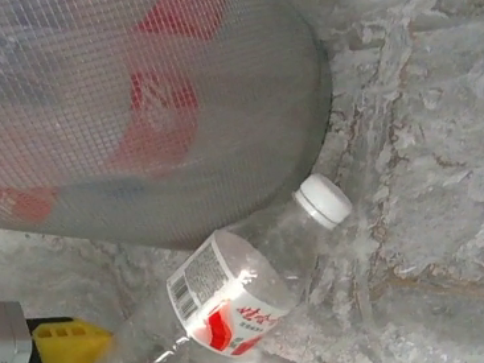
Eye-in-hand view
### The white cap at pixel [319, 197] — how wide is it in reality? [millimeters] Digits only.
21

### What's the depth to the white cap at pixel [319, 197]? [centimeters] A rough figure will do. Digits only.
30

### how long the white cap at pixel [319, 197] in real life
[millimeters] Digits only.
31

